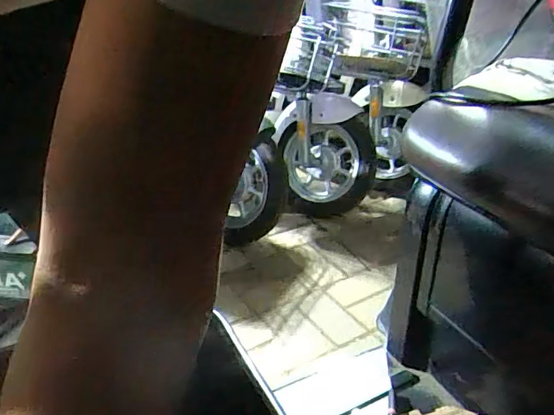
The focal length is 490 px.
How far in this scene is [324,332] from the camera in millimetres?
1148

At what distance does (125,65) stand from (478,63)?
701 mm

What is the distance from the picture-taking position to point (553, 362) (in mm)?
482

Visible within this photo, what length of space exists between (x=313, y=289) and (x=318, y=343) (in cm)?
18.3

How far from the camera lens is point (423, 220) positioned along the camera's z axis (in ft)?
1.990

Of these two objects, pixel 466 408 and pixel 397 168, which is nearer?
pixel 466 408

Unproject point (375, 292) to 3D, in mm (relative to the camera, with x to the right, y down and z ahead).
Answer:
(259, 222, 1272)

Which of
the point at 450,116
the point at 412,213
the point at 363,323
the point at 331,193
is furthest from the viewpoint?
the point at 331,193

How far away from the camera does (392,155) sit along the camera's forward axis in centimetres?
172.5

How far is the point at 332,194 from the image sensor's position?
5.114 ft

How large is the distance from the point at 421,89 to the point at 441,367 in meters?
1.200

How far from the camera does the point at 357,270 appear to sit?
4.346 ft

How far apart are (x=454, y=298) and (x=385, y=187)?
1.126 meters

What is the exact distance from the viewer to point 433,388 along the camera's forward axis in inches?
27.64

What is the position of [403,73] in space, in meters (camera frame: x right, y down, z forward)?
(0.397, -0.421, 1.528)

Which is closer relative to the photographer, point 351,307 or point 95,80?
point 95,80

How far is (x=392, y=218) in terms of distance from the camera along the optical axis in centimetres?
157.0

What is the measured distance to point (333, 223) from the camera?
4.964ft

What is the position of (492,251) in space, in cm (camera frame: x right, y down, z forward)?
(25.1, 5.1, 56.5)

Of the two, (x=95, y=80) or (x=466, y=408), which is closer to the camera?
(x=95, y=80)

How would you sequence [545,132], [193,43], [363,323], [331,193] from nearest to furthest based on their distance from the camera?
[193,43]
[545,132]
[363,323]
[331,193]

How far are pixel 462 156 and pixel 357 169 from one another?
1.025 meters

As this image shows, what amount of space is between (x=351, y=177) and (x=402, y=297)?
89.6 centimetres
